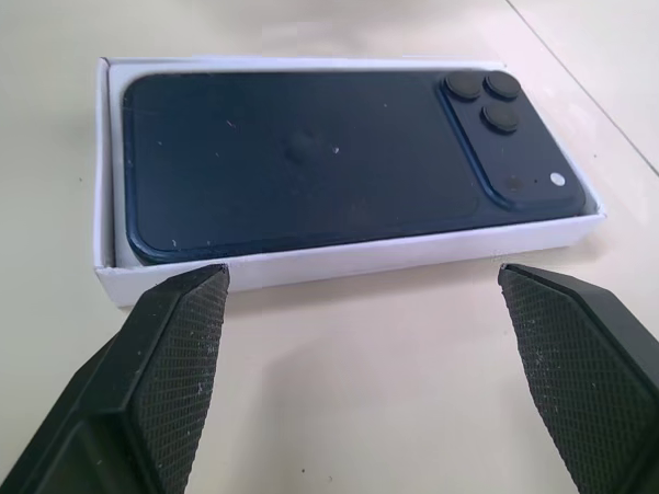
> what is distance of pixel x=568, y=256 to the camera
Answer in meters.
~0.198 meters
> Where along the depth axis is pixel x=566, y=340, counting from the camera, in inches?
~2.9 inches
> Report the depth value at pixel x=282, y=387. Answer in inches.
~5.3 inches
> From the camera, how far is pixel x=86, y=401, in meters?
~0.055 meters
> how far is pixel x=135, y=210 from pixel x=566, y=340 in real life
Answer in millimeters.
~123 millimeters
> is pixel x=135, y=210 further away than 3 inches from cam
Yes
